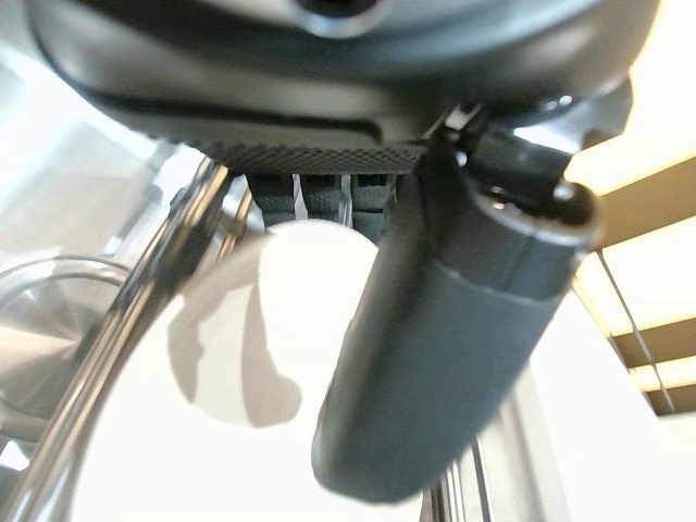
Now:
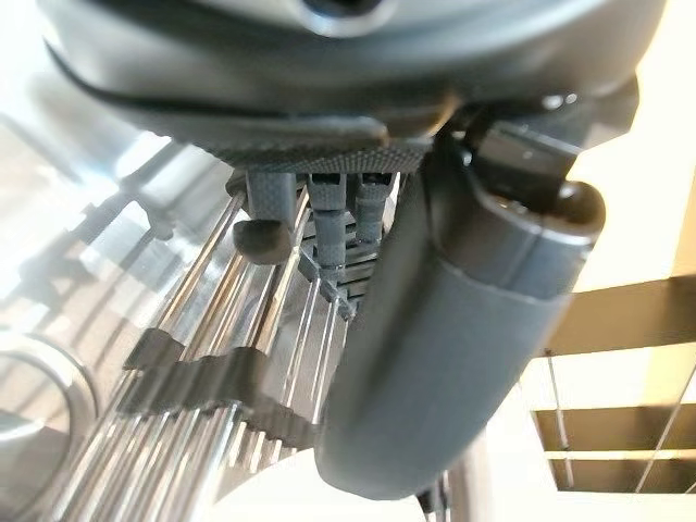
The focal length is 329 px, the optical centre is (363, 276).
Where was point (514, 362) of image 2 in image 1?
on the gripper
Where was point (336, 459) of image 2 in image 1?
on the gripper
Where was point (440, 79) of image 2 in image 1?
on the gripper
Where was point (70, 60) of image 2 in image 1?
on the gripper
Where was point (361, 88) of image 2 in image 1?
on the gripper
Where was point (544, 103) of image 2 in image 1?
on the gripper
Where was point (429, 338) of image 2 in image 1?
on the gripper
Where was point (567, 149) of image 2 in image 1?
on the gripper
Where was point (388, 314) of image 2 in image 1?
on the gripper
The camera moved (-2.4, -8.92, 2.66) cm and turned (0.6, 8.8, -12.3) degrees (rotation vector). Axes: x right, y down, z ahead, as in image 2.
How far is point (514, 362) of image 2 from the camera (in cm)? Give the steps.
In image 1: it moves with the camera, so can't triangulate
Estimated depth: about 5.7 cm
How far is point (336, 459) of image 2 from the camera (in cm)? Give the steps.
In image 1: it moves with the camera, so can't triangulate
Estimated depth: about 7.3 cm
